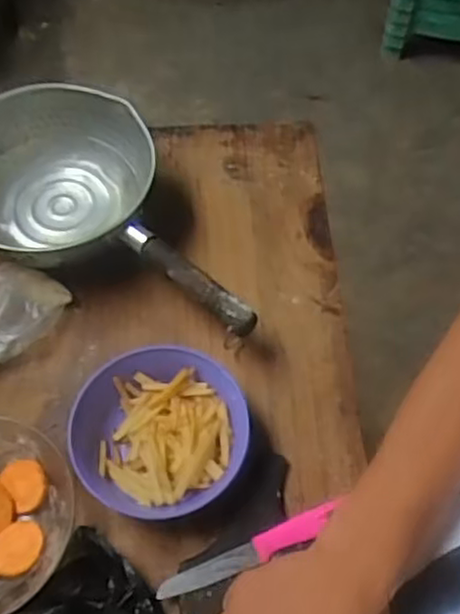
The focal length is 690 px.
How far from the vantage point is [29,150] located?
80.9 cm

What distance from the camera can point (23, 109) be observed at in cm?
78.9

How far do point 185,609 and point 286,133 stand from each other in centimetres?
56.6

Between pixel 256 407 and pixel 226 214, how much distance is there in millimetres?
248

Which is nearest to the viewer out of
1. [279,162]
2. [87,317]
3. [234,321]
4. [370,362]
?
[234,321]

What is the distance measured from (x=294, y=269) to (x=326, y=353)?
0.108m

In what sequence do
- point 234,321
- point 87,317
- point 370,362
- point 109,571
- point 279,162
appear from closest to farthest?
point 109,571 → point 234,321 → point 87,317 → point 279,162 → point 370,362

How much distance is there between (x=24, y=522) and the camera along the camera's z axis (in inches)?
22.89

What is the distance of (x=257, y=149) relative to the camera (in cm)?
84.6

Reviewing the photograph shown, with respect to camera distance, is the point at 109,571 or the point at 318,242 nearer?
the point at 109,571

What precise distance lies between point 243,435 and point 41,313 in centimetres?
24.2

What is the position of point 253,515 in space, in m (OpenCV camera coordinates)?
(0.020, 0.178, 0.586)

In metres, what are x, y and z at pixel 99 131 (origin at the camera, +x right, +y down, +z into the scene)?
(-0.152, -0.204, 0.805)

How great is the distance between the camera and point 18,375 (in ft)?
2.220

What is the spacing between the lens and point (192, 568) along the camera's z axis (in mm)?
557

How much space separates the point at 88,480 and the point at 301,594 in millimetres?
231

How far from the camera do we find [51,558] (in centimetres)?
54.1

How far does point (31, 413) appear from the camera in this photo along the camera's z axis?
66.6cm

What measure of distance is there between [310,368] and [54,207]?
34.7cm

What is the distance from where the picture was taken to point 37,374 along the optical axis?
0.677m

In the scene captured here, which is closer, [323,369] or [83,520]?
[83,520]

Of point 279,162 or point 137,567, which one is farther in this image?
point 279,162

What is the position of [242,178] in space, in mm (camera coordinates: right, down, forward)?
(14, -152, 820)
